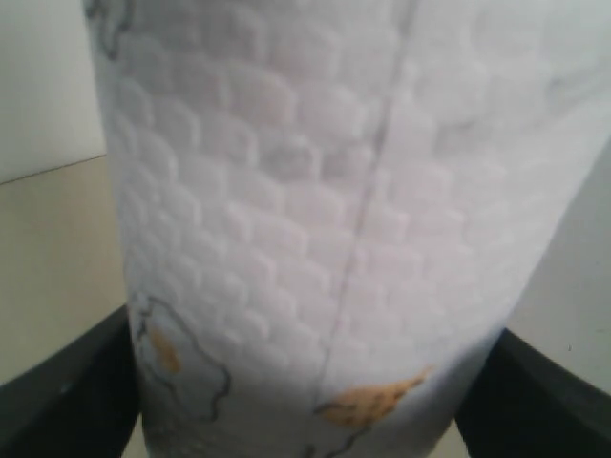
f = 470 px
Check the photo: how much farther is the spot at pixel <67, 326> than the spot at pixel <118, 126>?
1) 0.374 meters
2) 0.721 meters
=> 1
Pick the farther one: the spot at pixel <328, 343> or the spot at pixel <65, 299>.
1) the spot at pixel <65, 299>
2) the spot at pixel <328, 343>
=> 1
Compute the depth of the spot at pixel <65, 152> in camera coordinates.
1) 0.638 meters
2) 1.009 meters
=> 1
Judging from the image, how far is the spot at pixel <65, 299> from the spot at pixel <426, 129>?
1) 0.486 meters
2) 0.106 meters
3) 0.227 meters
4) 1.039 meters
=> 1
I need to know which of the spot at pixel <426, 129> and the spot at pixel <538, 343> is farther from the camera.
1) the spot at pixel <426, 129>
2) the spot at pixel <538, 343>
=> 2
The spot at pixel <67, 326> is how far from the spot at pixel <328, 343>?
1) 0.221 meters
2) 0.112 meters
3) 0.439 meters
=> 3
